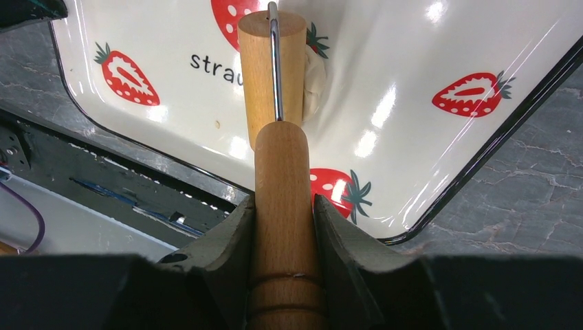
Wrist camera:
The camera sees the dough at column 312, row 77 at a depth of 0.198 m.
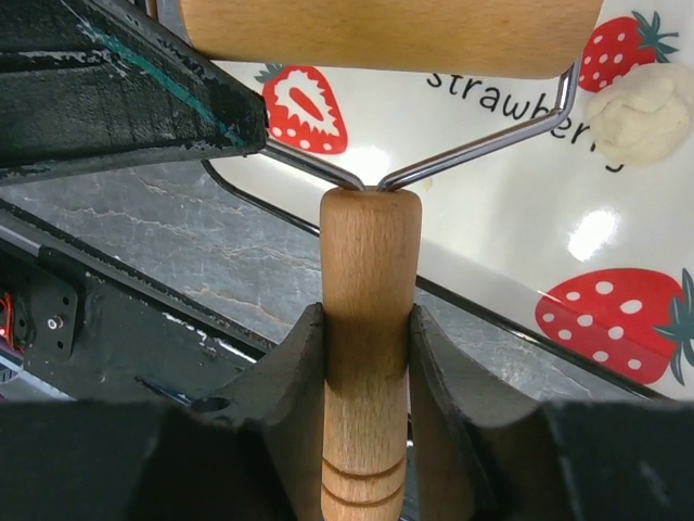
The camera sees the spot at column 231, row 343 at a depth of 0.333 m.
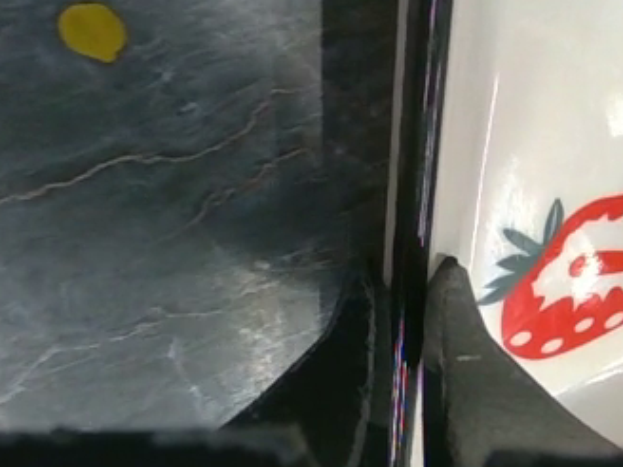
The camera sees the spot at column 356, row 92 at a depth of 0.125 m.
